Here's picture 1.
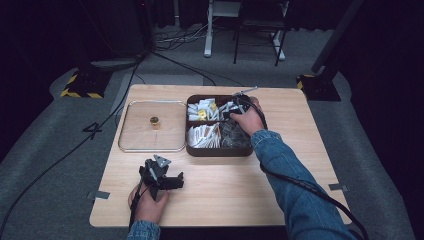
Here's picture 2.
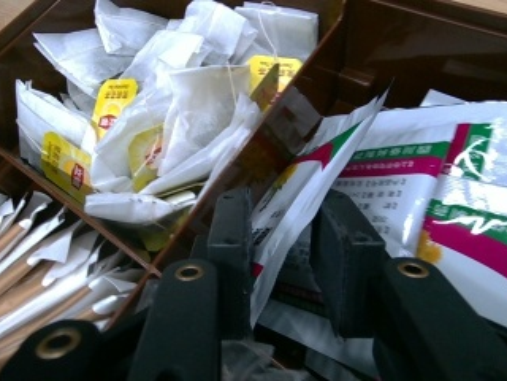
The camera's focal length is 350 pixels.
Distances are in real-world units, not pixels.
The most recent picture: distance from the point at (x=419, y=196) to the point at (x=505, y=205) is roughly 2.4 cm
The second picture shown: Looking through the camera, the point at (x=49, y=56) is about 15.9 cm away.
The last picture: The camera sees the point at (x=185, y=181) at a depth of 12.3 cm.
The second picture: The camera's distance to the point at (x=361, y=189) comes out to 11.9 cm.
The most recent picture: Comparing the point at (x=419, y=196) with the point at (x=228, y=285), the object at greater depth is the point at (x=419, y=196).
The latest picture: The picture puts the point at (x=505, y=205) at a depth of 10.0 cm.
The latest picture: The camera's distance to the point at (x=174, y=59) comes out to 13.9 cm.
